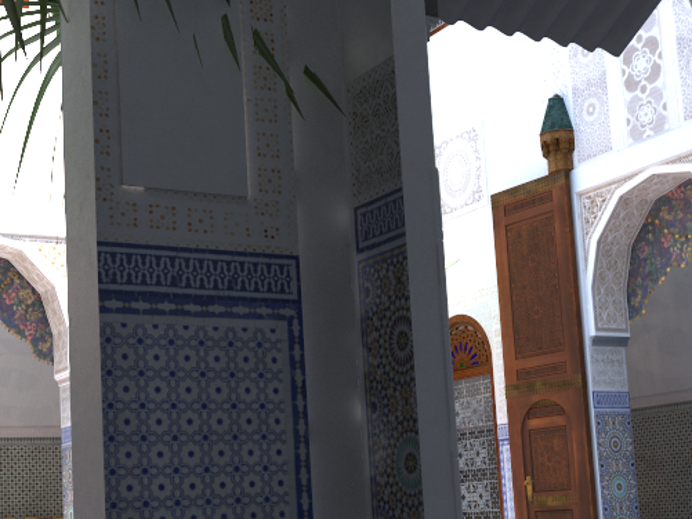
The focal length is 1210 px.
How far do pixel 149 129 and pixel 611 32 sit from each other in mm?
2174

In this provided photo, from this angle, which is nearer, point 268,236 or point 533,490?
point 268,236

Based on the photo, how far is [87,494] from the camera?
1.95 meters

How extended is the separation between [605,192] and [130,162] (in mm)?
4791

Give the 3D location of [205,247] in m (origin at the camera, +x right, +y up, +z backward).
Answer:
(-0.26, 0.02, -2.25)

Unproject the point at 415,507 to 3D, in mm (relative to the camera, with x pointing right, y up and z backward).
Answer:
(127, -456, -2204)

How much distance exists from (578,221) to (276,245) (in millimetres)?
4661

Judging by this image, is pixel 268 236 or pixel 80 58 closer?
pixel 80 58

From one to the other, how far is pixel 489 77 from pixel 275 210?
538 cm

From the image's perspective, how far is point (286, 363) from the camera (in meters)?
2.29

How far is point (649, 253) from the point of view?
6719 millimetres

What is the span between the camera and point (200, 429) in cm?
216

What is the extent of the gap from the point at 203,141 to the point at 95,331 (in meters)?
0.49

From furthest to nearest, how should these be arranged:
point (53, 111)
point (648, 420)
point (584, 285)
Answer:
point (648, 420)
point (53, 111)
point (584, 285)

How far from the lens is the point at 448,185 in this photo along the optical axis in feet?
25.6

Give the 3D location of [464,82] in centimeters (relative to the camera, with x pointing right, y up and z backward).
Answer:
(74, 110, -775)

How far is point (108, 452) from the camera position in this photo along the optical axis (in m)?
2.06

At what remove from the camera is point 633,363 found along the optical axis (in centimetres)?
947

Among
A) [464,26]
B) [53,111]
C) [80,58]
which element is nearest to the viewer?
[80,58]

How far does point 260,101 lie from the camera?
238cm

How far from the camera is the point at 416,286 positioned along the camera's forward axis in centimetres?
213

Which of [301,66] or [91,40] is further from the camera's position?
[301,66]

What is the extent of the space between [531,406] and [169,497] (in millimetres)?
4943
